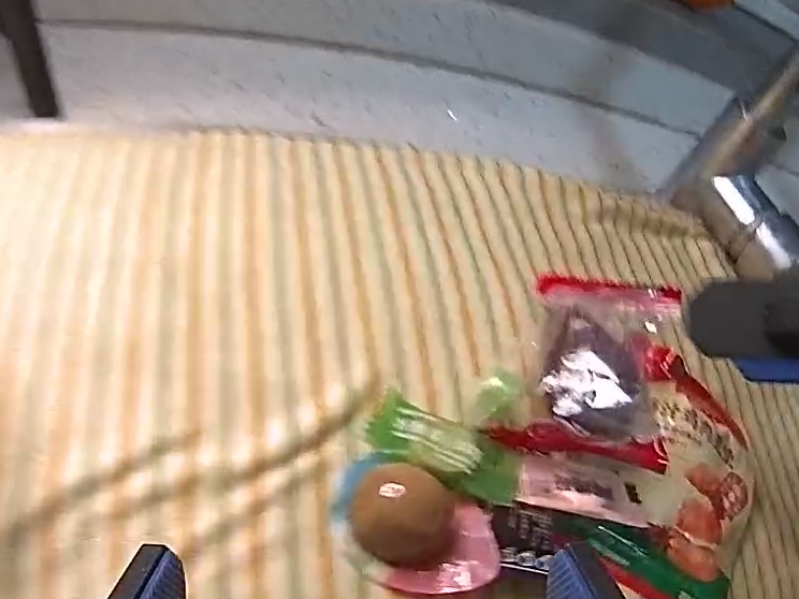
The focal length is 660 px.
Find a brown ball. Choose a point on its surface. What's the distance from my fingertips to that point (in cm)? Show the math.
Where the fingertips would meet: pixel (367, 553), depth: about 13.1 cm
Brown ball: pixel (402, 512), depth: about 17.0 cm
Forward = object depth - fingertip depth = 17.0 - 13.1 = 3.9 cm
Right of the fingertips: about 0.9 cm
Down from the fingertips: about 0.0 cm
Distance = sqrt(forward^2 + right^2 + down^2) = sqrt(3.9^2 + 0.9^2 + 0.0^2) = 4.0 cm
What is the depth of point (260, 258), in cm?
21.8
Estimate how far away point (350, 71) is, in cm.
35.0
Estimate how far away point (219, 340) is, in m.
0.196
